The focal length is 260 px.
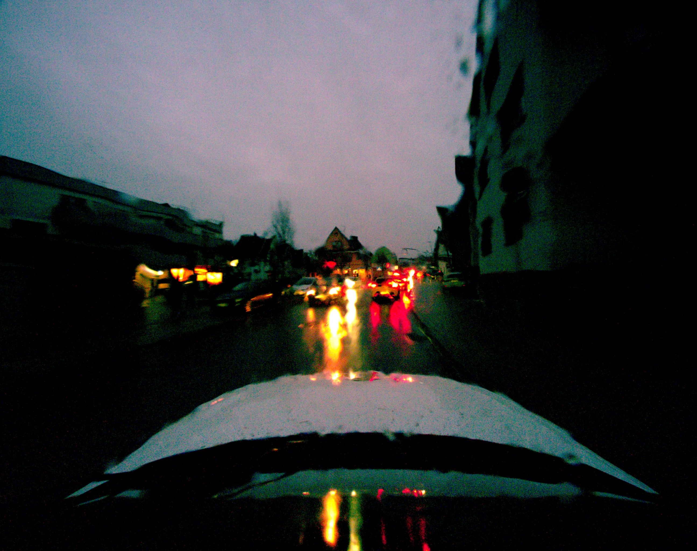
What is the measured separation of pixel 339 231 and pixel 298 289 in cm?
4333

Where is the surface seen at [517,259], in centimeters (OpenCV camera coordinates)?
(370, -33, 587)

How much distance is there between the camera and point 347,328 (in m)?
7.61

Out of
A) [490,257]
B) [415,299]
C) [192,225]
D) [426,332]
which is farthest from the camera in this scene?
[192,225]

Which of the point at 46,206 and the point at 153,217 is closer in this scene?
the point at 46,206

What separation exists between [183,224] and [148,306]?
89.1 feet

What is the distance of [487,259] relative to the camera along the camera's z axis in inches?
424

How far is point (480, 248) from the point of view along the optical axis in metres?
12.5

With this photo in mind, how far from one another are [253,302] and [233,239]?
1063 centimetres

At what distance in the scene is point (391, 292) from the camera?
51.5 ft

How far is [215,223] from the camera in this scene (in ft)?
129

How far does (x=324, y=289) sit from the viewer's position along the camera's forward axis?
15.3m

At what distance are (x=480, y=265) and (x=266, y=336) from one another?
1037 centimetres

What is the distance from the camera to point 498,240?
8965mm

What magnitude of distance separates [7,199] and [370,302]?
86.4 ft

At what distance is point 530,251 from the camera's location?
5.98 meters

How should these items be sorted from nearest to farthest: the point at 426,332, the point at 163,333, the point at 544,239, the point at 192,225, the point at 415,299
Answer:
the point at 544,239 → the point at 426,332 → the point at 163,333 → the point at 415,299 → the point at 192,225

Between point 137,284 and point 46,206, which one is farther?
point 46,206

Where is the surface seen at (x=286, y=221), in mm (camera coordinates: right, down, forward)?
(-4499, -3499, 17452)

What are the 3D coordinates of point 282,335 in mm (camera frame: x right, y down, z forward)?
(-1856, 1598, 6835)

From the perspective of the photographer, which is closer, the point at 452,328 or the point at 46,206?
the point at 452,328

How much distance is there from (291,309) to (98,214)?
20.5 m

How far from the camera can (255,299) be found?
12210 millimetres
